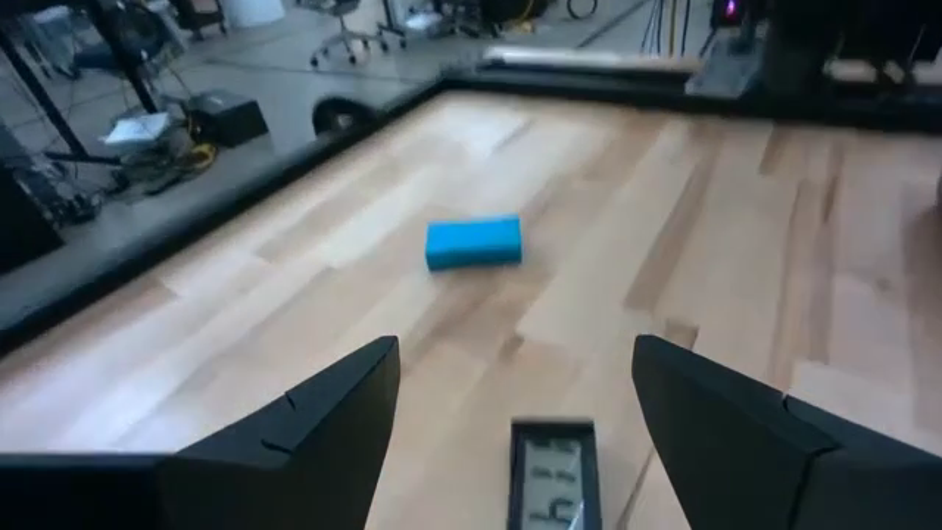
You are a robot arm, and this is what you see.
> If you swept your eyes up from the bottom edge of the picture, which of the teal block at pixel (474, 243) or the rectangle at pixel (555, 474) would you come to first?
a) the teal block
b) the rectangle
b)
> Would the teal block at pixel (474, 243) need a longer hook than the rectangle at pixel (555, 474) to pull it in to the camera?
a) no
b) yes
b)
